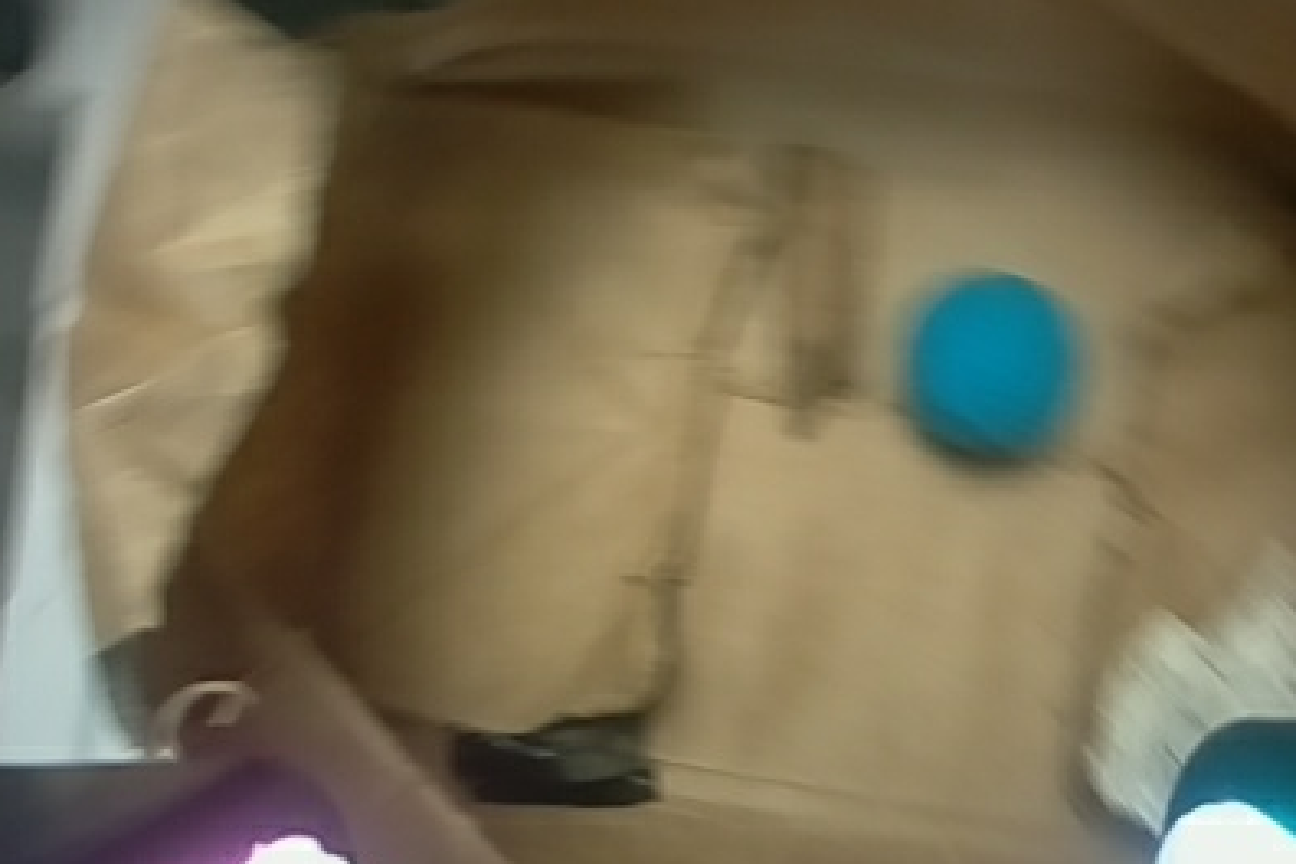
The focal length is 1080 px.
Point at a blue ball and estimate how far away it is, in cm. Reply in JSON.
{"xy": [993, 368], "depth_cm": 23.1}
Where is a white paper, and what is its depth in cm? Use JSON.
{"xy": [1199, 682], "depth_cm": 24.6}
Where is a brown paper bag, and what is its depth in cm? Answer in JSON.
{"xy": [220, 332], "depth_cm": 16.4}
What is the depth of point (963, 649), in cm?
26.2
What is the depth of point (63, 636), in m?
0.28
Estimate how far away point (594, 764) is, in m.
0.26
